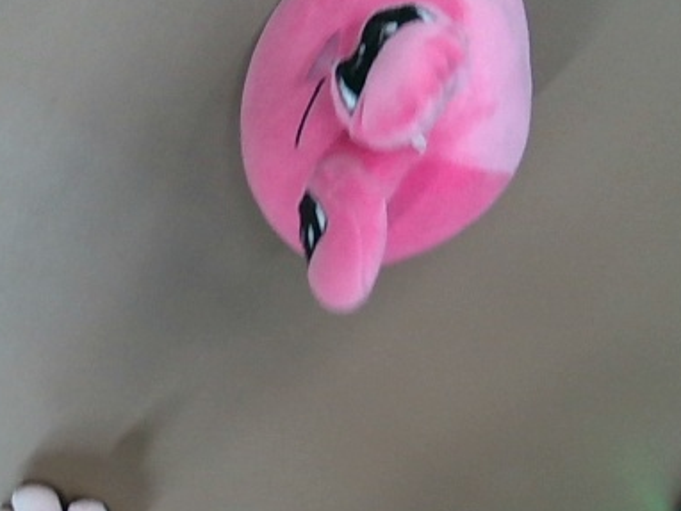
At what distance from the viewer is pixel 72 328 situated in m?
0.528

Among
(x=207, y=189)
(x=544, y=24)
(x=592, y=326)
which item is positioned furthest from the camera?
(x=592, y=326)

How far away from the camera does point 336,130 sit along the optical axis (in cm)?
29.7

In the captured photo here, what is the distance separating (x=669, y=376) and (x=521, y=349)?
0.133 m

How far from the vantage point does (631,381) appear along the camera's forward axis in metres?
0.593

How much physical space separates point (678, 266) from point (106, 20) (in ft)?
1.441

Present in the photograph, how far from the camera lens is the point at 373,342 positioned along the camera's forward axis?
554 millimetres

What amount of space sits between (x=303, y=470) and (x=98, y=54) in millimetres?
401

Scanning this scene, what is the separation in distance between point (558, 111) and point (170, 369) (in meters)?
0.350

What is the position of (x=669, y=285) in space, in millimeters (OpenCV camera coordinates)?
(249, 24, 544)

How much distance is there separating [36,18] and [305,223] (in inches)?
9.33

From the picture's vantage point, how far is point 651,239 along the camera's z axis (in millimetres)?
520

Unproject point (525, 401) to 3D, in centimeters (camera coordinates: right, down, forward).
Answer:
(15.6, 12.5, 59.9)

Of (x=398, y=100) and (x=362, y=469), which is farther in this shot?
(x=362, y=469)

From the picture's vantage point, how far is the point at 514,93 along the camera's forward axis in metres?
0.334

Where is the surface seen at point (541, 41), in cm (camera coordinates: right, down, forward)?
(12.3, -13.1, 43.9)

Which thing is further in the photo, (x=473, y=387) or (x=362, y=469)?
(x=362, y=469)

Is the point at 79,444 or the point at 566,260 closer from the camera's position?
the point at 566,260

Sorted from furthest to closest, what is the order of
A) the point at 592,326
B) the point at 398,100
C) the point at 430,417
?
the point at 430,417 → the point at 592,326 → the point at 398,100

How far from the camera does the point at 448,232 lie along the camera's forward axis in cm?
36.1

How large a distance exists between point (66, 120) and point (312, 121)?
21.4 centimetres

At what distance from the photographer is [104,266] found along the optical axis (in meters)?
0.500

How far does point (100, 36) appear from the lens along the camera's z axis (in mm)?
416
